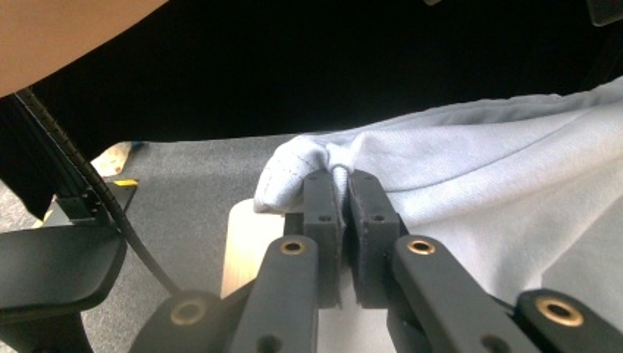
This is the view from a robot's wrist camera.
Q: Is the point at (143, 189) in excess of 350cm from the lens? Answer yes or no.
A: No.
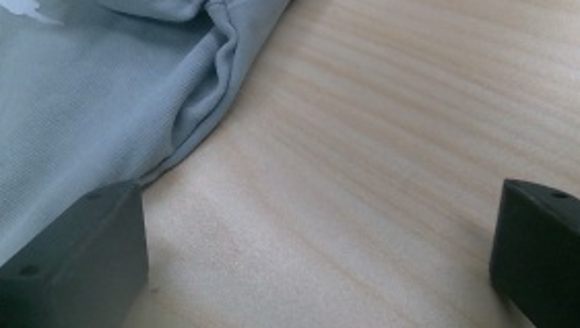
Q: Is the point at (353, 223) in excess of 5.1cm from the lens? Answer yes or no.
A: Yes.
